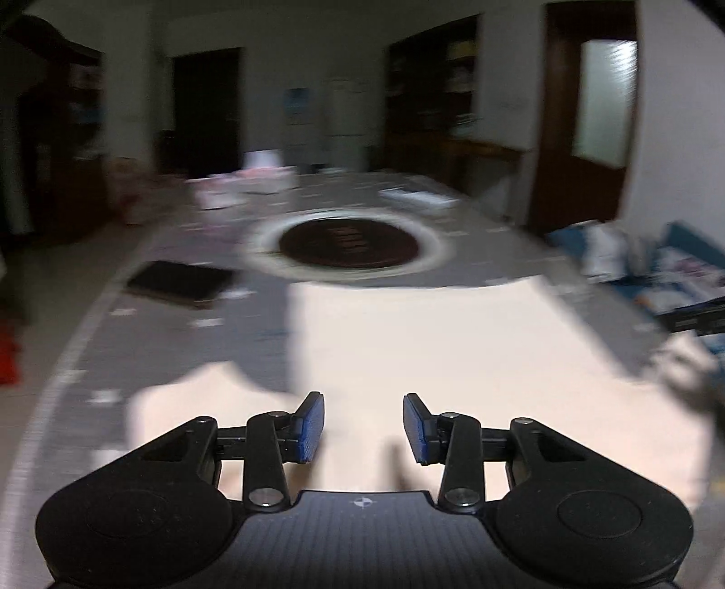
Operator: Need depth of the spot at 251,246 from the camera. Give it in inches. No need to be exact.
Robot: 19
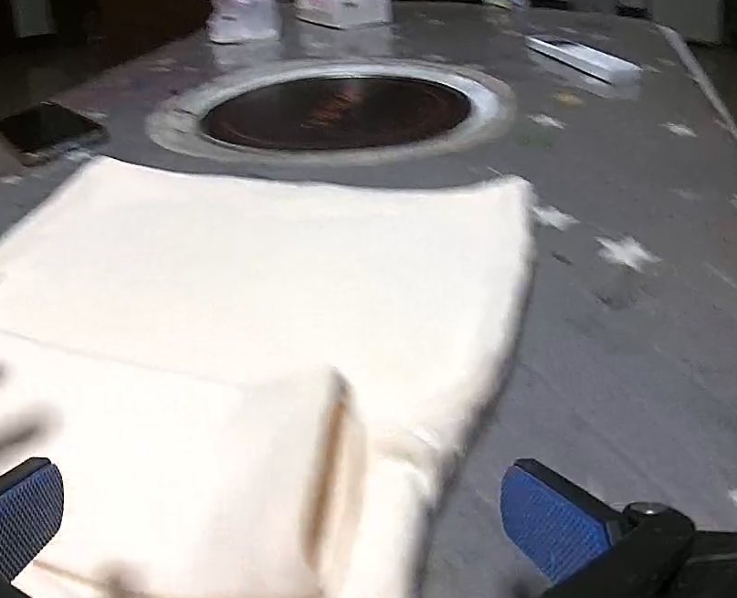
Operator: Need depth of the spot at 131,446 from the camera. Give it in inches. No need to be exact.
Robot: 9
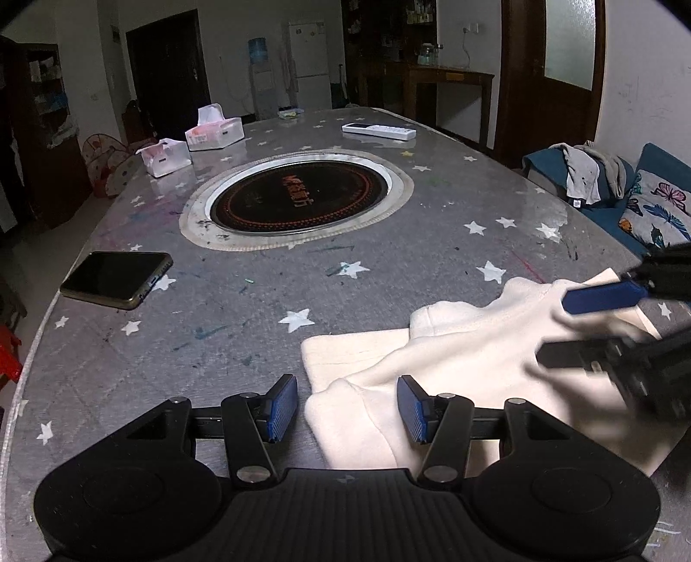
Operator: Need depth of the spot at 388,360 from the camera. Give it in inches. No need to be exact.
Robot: 7
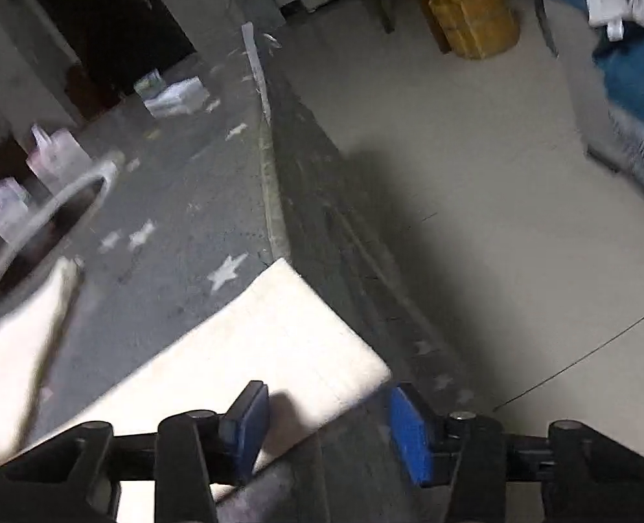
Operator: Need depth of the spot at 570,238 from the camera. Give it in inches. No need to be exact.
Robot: 42
